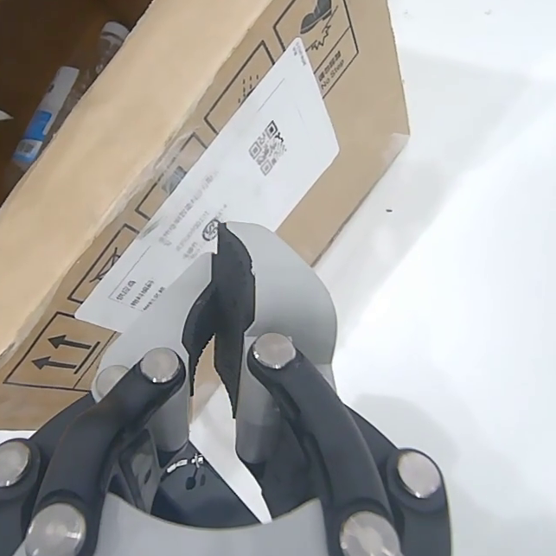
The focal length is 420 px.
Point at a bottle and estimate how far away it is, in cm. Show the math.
Pixel: (70, 82)
Endpoints: (11, 163), (116, 22)
Apparent span = √((116 - 11)² + (163 - 22)²) = 176 px
Actual span ≈ 15.7 cm
Depth = focal length · actual span / apparent span = 420 · 15.7 / 176 = 37.5 cm
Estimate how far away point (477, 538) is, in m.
0.180
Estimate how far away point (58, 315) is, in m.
0.147
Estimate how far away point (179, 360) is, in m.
0.087
